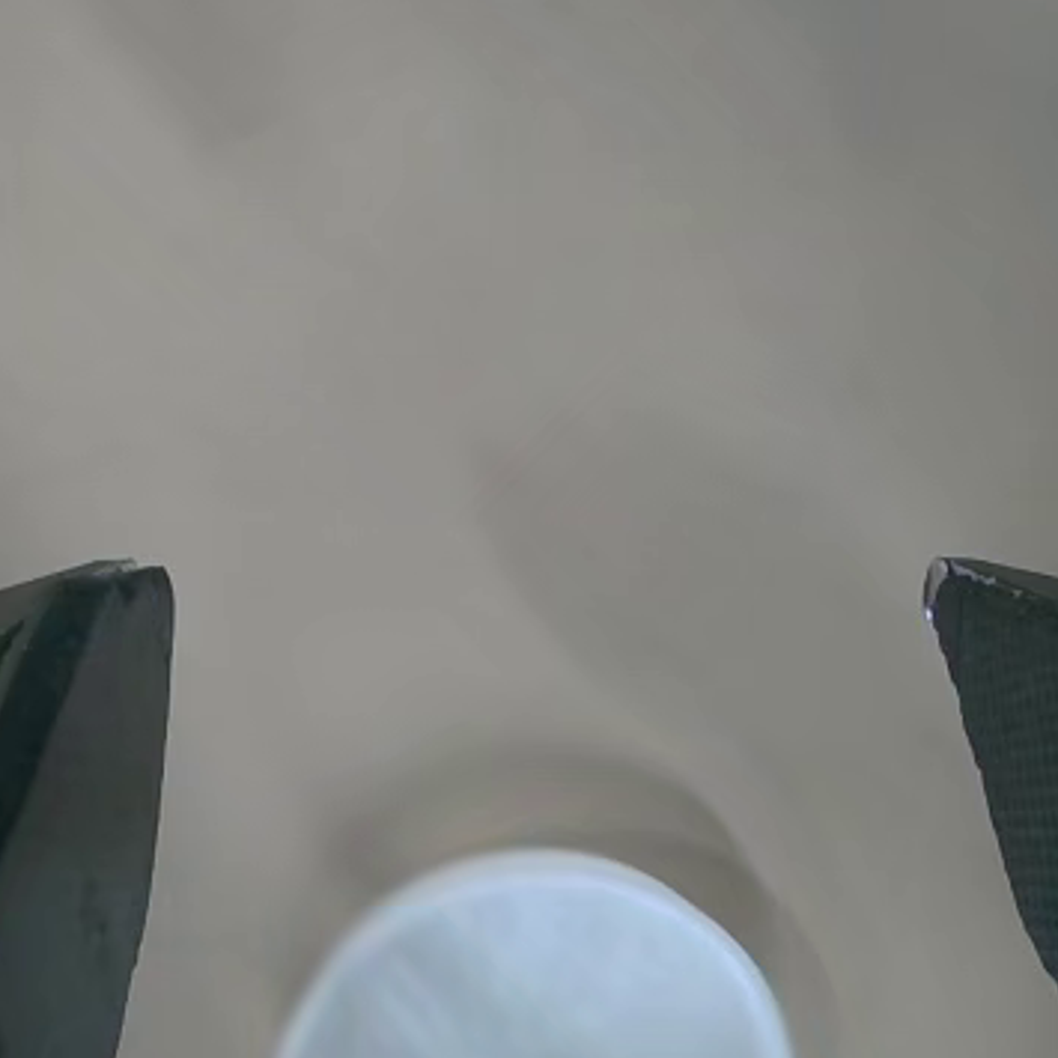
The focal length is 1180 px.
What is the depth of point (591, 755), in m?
0.156
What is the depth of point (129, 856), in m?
0.084
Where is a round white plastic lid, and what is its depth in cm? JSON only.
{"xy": [534, 1029], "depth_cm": 16.1}
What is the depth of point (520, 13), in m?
0.149
